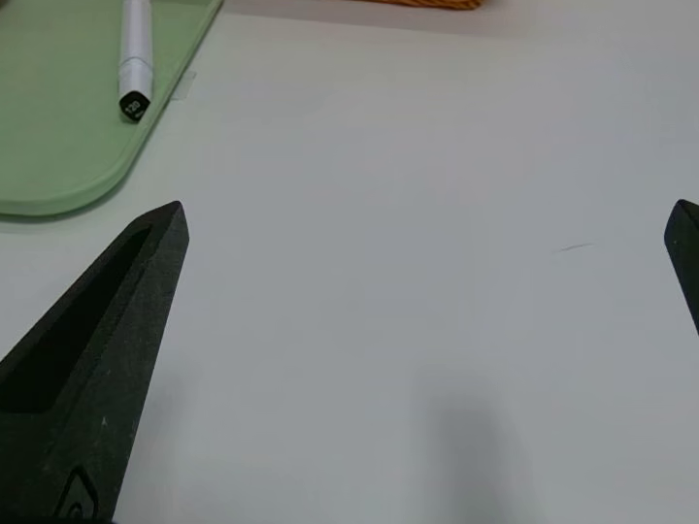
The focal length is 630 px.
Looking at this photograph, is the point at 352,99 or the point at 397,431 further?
the point at 352,99

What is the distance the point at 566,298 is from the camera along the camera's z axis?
0.248 meters

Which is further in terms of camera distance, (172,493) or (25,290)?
(25,290)

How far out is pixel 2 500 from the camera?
6.3 cm

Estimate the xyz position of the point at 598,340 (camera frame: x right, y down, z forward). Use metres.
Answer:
(0.094, 0.029, 0.234)

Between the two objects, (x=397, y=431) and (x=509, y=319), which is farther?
(x=509, y=319)

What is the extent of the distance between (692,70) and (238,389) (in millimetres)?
365

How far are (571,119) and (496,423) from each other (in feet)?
0.681

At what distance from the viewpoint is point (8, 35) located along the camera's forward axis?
368 mm

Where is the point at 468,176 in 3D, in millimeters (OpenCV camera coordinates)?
(58, -42, 302)

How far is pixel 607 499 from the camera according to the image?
19.0 centimetres

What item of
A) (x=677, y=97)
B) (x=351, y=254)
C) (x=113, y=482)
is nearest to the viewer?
(x=113, y=482)

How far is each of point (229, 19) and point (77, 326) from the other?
0.361 metres

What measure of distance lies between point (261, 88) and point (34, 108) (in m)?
0.115

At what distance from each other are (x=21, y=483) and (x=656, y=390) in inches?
8.26

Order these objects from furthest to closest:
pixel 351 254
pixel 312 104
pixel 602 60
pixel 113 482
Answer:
pixel 602 60
pixel 312 104
pixel 351 254
pixel 113 482

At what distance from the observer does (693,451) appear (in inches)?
7.96

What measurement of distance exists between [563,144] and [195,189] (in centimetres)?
18.9

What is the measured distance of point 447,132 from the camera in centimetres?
32.8

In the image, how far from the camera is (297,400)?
208 mm

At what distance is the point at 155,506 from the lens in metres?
0.181

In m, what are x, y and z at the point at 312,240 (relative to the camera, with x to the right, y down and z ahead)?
(-0.015, -0.009, 0.263)

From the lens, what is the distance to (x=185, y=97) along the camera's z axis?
33.7 cm
